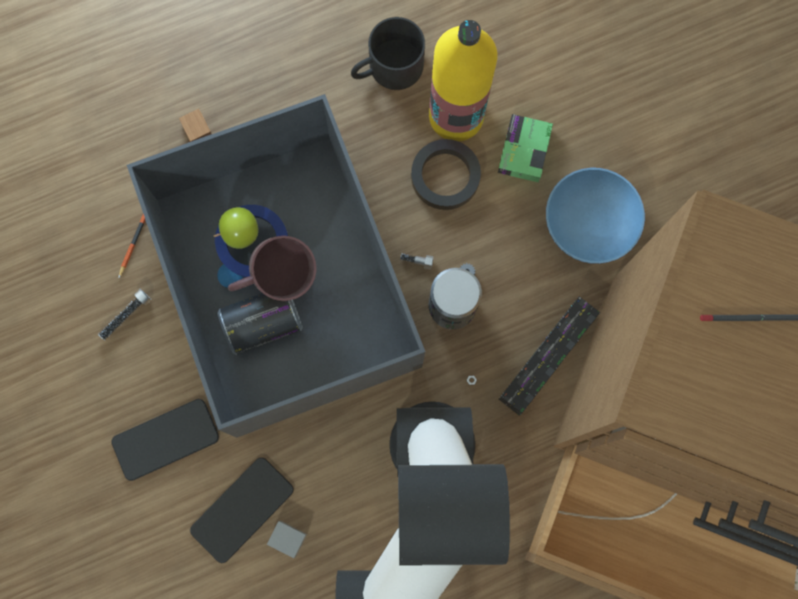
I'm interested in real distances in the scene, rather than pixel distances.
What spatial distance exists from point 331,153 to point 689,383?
2.473ft

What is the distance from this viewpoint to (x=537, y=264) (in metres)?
1.669

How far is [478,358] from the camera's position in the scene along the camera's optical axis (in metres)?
1.641

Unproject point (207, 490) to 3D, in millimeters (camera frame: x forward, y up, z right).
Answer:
(1601, -285, -286)

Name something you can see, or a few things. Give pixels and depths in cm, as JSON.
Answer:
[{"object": "phone", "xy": [165, 439], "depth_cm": 160.7}, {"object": "block", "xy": [194, 126], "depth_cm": 168.5}]

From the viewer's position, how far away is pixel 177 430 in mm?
1610

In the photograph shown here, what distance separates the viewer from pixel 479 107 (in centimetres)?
158.6

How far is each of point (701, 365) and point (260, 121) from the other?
722 millimetres

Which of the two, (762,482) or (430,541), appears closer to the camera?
(430,541)

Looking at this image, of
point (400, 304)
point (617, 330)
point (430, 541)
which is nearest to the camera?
point (430, 541)

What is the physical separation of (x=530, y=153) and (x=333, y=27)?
38.5cm

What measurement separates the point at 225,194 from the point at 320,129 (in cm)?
18.3

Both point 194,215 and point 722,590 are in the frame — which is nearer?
point 722,590

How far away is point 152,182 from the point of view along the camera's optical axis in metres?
1.605

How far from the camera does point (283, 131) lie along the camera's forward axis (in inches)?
63.10

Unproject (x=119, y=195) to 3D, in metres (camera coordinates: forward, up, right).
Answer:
(1.688, 0.163, -0.441)

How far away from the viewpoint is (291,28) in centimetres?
174.2

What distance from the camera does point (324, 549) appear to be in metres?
1.586
